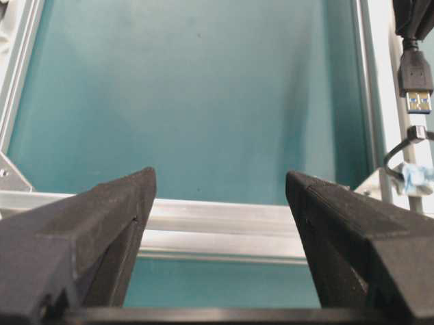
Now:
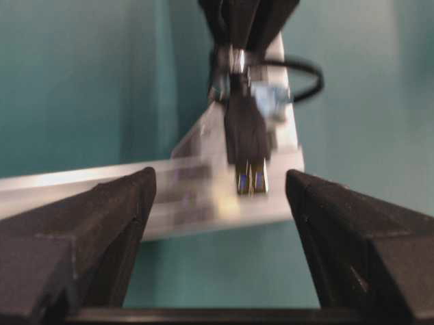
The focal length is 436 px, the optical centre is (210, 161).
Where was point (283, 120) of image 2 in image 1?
[429, 191]
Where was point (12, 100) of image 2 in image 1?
[216, 153]
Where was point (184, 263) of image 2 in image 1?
hidden
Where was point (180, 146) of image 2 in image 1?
hidden
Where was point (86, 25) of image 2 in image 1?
[273, 108]
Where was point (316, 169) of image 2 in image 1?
out of view
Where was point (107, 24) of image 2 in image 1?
[288, 110]
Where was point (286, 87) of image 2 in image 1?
[432, 167]
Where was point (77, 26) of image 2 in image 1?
[266, 108]
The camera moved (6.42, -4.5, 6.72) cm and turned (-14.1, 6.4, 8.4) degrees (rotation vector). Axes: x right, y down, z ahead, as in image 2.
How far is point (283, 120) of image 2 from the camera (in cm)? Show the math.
In image 1: (429, 191)
Lens distortion: small
Corrected for the turn = (429, 191) rotated by (14.1, -6.4, -8.4) degrees = (369, 56)
Shift in x = 369 − 283 = 86 px
Pixels from centre = 369 − 210 = 159 px
Depth = (focal length × move right − pixels from centre × move ahead) / shift = (436 × 6.42 − 159 × 6.72) / 86 = (2799.12 − 1068.48) / 86 = 1730.64 / 86 = 20.1 cm
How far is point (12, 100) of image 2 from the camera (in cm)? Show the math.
In image 1: (216, 153)
Lens distortion: small
Corrected for the turn = (216, 153) rotated by (14.1, -6.4, -8.4) degrees = (157, 46)
Shift in x = 157 − 12 = 145 px
Pixels from centre = 157 − 210 = -53 px
Depth = (focal length × move right − pixels from centre × move ahead) / shift = (436 × 6.42 − (-53) × 6.72) / 145 = (2799.12 − (-356.16)) / 145 = 3155.28 / 145 = 21.8 cm
